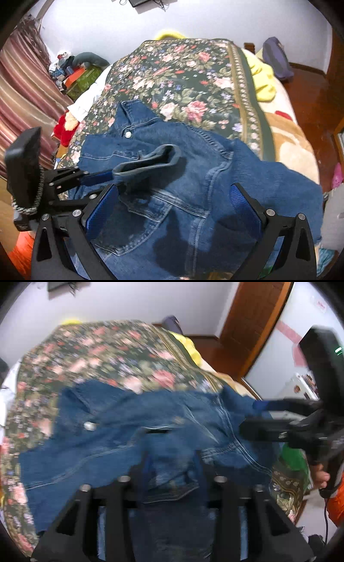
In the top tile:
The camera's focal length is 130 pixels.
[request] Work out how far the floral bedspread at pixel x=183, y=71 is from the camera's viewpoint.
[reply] ~35.3 cm
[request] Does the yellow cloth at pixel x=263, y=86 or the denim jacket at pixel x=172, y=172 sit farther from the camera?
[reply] the yellow cloth
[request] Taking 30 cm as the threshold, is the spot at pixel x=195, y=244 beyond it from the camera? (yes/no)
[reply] no
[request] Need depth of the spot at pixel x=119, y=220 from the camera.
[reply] ~20.9 cm
